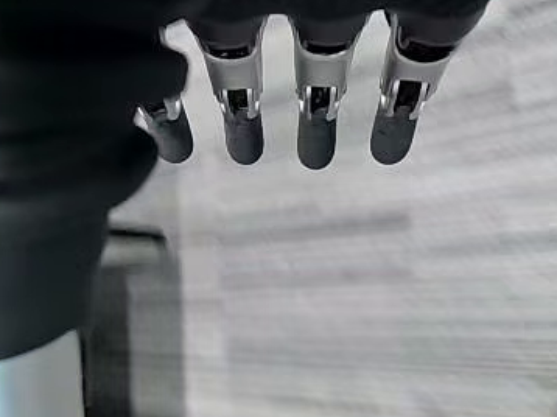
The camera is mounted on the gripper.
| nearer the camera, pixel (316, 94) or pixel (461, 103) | pixel (316, 94) |
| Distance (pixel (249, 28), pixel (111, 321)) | 93.0 cm |
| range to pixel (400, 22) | 11.3 cm |
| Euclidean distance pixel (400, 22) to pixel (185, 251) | 77.1 cm |
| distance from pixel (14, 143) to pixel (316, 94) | 13.1 cm |
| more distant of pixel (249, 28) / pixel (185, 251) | pixel (185, 251) |
